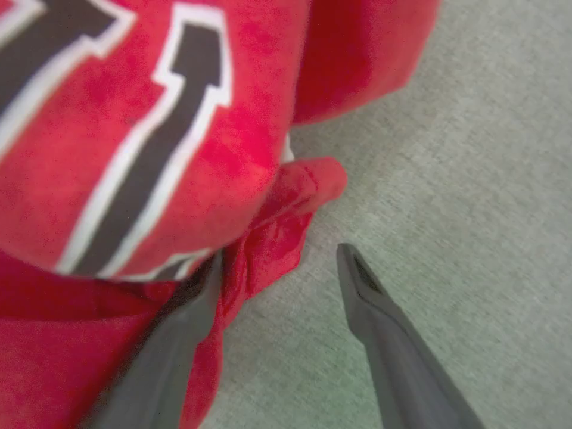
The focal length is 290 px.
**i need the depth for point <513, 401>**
11.4 cm

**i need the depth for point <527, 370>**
11.5 cm

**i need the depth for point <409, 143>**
11.7 cm

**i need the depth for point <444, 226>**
11.5 cm

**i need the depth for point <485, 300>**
11.5 cm

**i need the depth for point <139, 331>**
7.0 cm

